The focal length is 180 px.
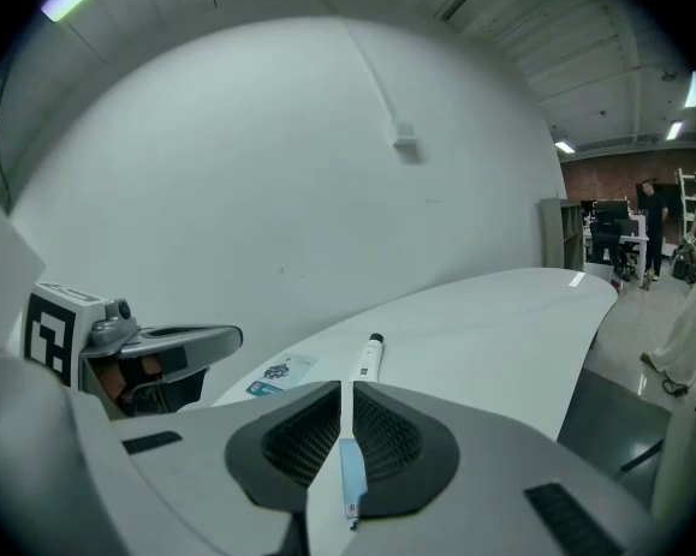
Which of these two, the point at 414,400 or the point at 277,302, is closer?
the point at 414,400

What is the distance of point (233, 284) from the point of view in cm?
49.9

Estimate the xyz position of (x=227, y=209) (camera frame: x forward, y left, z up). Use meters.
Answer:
(0.471, 0.354, 0.209)

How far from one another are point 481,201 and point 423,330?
70.2cm

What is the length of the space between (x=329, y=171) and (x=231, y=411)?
0.615m

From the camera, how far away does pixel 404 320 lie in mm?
480

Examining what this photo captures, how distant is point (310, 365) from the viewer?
0.379 metres

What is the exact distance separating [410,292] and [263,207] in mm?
565

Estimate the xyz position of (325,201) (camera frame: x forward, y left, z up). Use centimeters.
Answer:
(54.1, 7.0, 23.7)

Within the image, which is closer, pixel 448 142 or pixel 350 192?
pixel 350 192

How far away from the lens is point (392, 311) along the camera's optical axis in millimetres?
550

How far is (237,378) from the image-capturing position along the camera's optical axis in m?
0.520

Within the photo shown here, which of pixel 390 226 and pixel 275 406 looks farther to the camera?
pixel 390 226

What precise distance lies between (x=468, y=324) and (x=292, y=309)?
487mm

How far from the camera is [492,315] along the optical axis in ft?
1.216

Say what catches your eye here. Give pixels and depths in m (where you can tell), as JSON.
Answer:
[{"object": "tube", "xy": [372, 359], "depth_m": 0.323}, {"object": "thin blue strip", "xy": [351, 474]}]

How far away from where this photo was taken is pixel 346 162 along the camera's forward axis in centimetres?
54.0

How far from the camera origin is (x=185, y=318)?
46.5 cm
